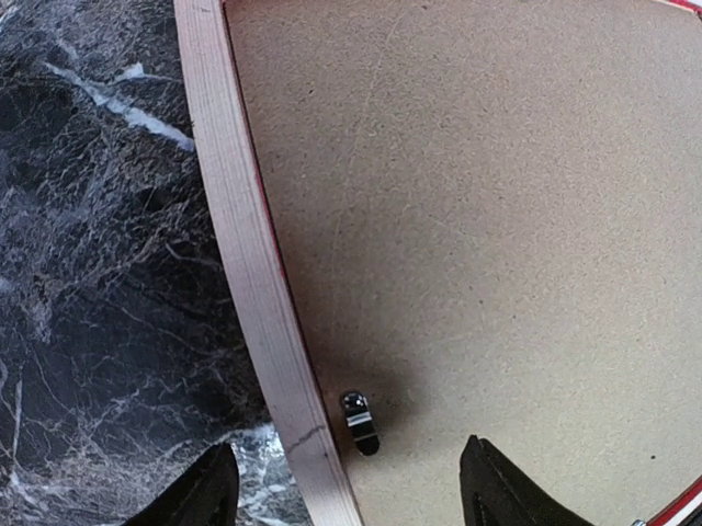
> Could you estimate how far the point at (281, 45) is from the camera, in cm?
11.5 cm
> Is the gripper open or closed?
The gripper is open, with a gap between its two dark fingers.
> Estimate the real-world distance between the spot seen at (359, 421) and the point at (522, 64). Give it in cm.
14.9 cm
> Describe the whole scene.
A shallow tray with a tan base and a pale rim, with some red along its edges, rests on a dark marbled surface. A small, dark, shiny object with a silvery band lies inside the tray near its left rim. Two black gripper fingers reach in from the bottom of the view.
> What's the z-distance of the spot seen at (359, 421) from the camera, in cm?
12.3 cm
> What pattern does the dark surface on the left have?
White and grey marble-like veins
